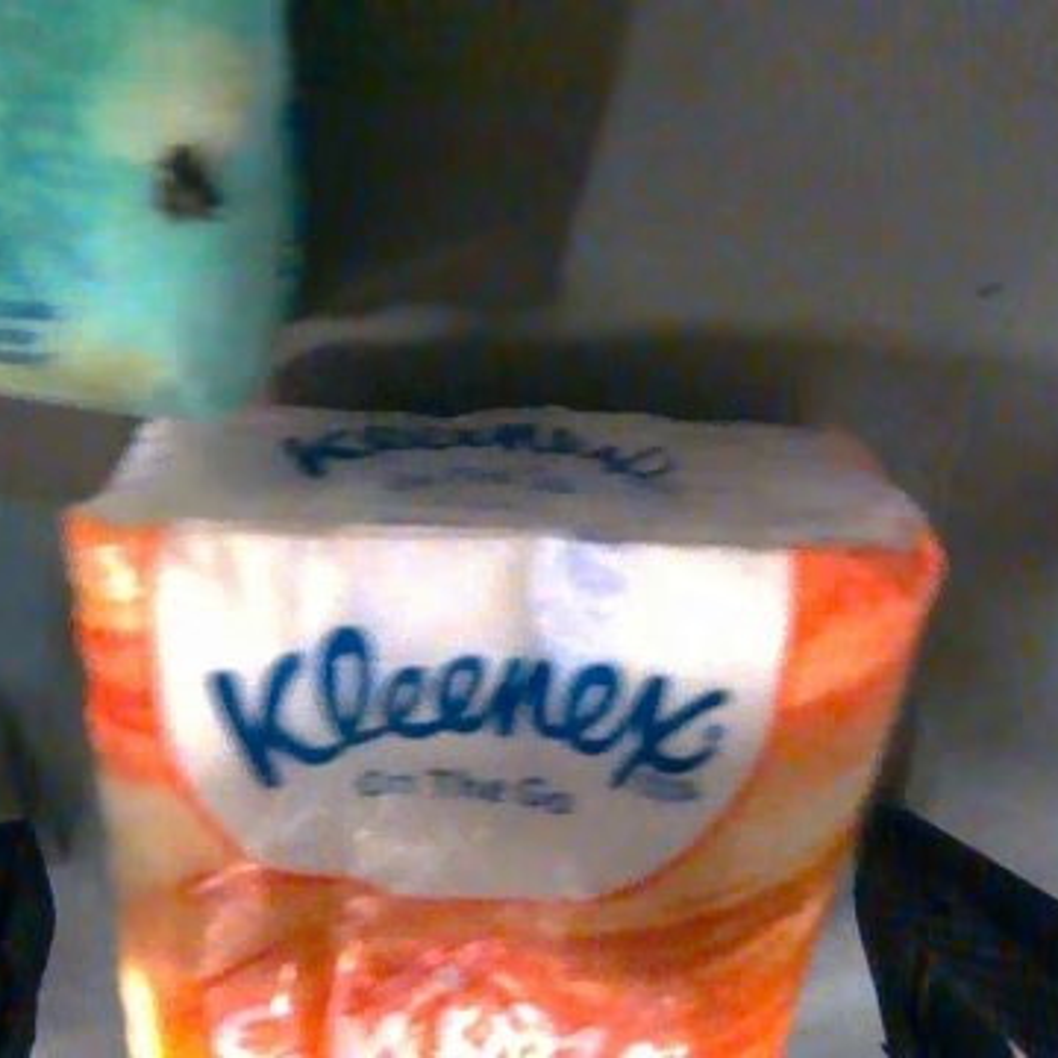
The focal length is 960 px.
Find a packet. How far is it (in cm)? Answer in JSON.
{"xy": [495, 648], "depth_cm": 6.4}
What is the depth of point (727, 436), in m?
0.081
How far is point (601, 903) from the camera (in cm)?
7.1
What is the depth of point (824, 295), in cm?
8.0
